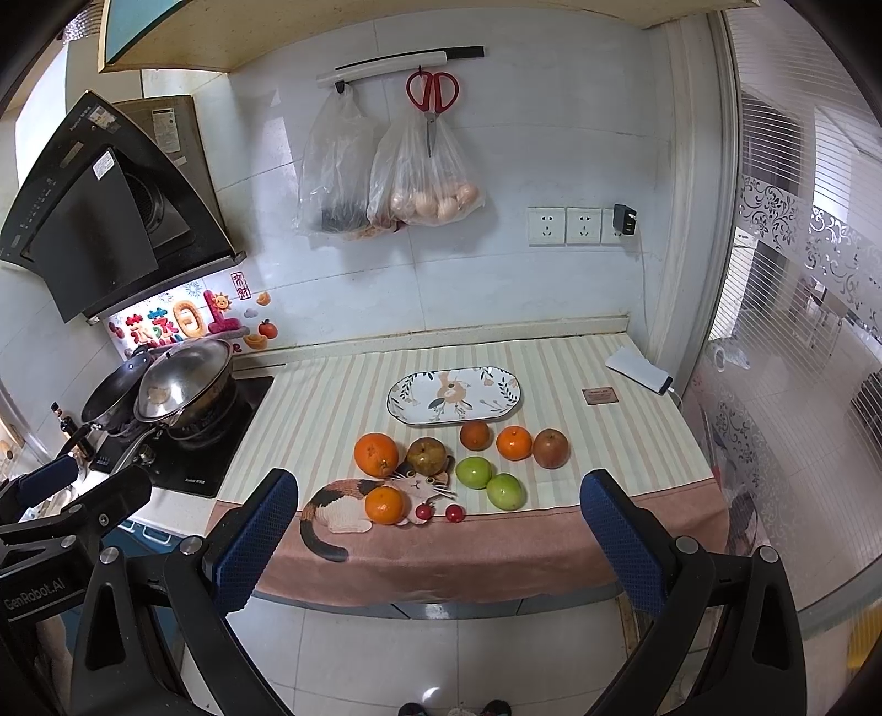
Q: Measure how far the empty oval patterned plate at <502, 405> and the red apple at <550, 449> are from each other. Measure in millimetres. No need to be exact.
A: 167
Q: narrower than 40 mm, the brown pear at <426, 456>? (Y/N)
A: N
Q: Can you estimate how far the brown pear at <426, 456> is from the white box at <640, 370>, in millimetres? No need to be exact.
A: 524
Q: In this picture, how far from the camera is the brown pear at <426, 456>, in millimetres? No need to be exact.
A: 552
Q: Measure longest side of the empty oval patterned plate at <502, 405>. Measure in millimetres. No need to be exact.
A: 278
Q: Where along the depth axis is the white box at <640, 370>, counting from the camera, in millimetres? No need to be exact.
A: 690
